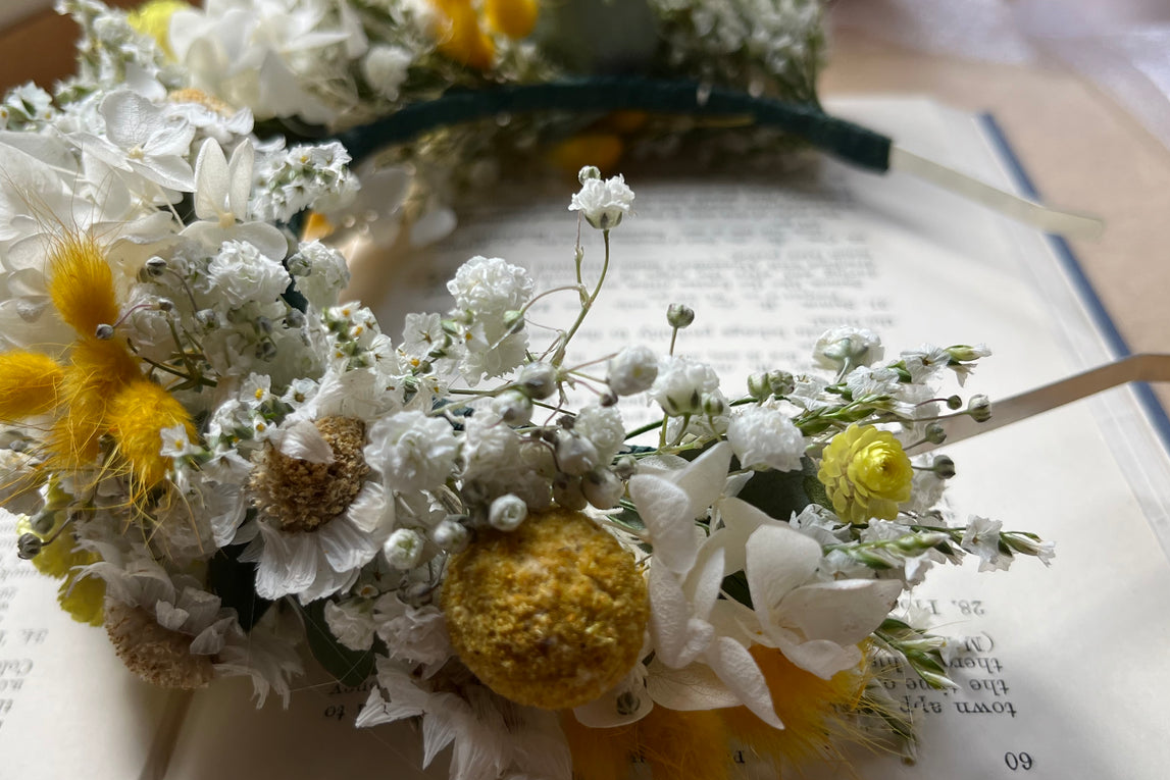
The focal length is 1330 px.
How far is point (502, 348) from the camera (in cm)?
17.3
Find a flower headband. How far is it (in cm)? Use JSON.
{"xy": [470, 412], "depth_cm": 17.3}
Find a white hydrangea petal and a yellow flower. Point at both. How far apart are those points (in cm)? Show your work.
White hydrangea petal: at (837, 608), depth ≈ 16.1 cm
Yellow flower: at (546, 610), depth ≈ 15.3 cm
Offset in the image plane ≈ 3.5 cm
Depth offset = 16.1 − 15.3 = 0.8 cm
Distance = √(offset in the image plane² + depth offset²) = √(3.5² + 0.8²) = 3.6 cm
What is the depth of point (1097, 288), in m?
0.27
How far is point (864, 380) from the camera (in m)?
0.18
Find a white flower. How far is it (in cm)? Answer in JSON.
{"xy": [701, 640], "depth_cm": 15.8}
